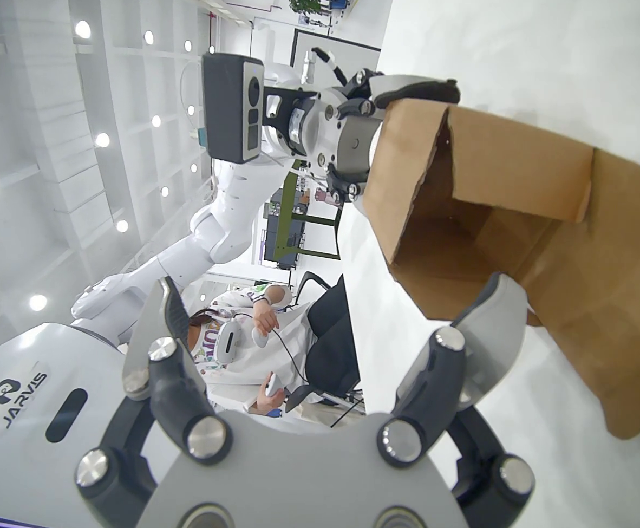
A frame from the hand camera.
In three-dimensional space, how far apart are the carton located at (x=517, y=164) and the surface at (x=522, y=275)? 7.2 centimetres
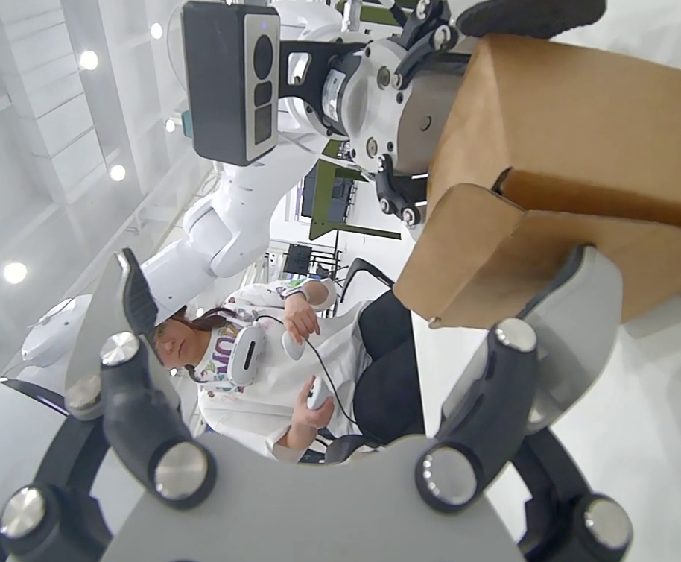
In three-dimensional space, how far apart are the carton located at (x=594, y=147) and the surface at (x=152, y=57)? 614.0 centimetres
